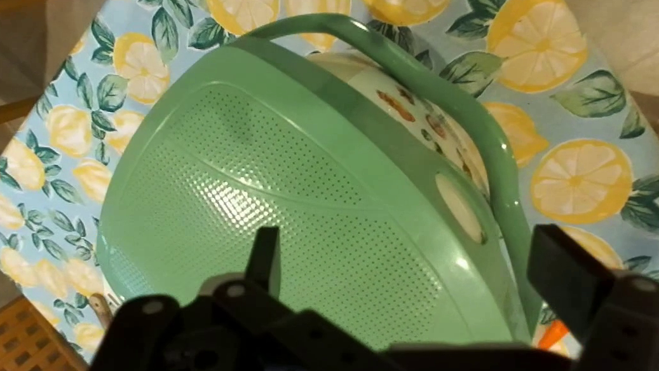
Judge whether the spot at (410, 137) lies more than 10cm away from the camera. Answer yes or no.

yes

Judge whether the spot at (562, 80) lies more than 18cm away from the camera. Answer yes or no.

yes

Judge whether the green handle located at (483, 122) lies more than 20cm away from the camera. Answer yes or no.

yes

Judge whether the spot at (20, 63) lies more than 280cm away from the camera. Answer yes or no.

no

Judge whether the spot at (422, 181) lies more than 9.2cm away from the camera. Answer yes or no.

yes

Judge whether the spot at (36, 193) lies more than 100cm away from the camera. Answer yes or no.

no

